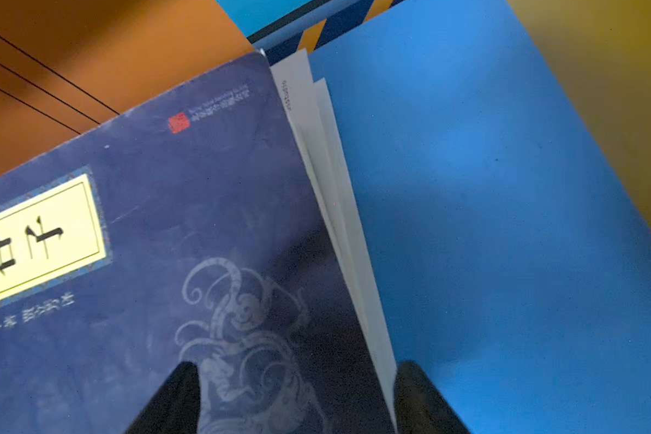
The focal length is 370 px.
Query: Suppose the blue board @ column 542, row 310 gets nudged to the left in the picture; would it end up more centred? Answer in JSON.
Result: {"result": "yes"}
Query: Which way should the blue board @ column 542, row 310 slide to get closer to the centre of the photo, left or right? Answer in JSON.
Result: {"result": "left"}
